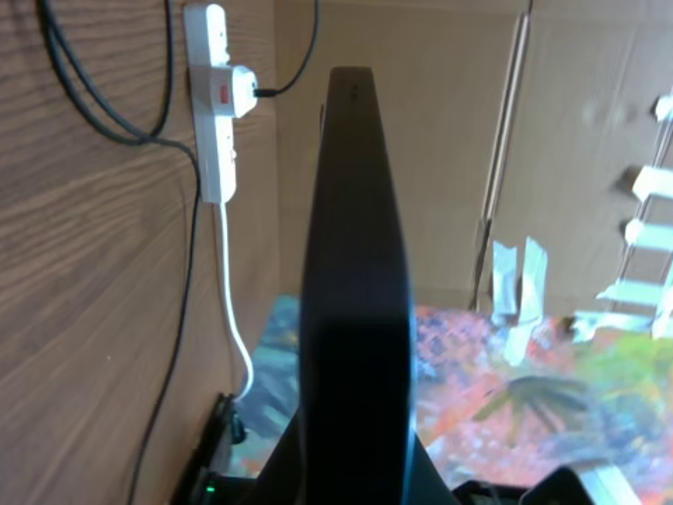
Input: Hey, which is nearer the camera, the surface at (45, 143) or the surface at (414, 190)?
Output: the surface at (45, 143)
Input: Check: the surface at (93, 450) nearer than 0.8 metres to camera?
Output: yes
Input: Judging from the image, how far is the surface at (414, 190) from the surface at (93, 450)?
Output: around 0.729 metres
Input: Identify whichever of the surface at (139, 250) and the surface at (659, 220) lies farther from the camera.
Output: the surface at (659, 220)
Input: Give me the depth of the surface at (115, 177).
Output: around 0.354 metres
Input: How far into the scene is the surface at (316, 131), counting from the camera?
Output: around 0.896 metres
